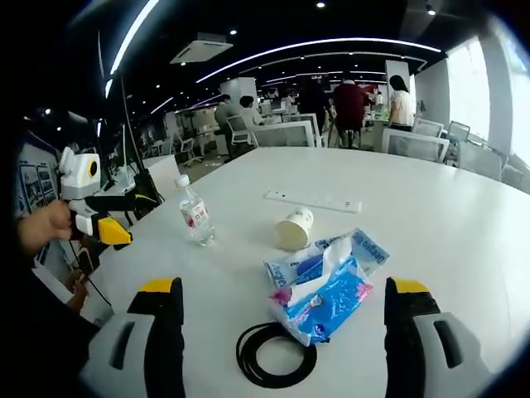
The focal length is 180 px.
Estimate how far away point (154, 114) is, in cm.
403.6
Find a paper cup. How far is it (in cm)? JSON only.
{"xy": [293, 230], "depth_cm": 34.3}
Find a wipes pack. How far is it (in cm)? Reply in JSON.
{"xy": [320, 283], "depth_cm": 18.9}
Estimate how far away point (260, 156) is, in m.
1.024
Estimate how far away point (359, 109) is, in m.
2.194
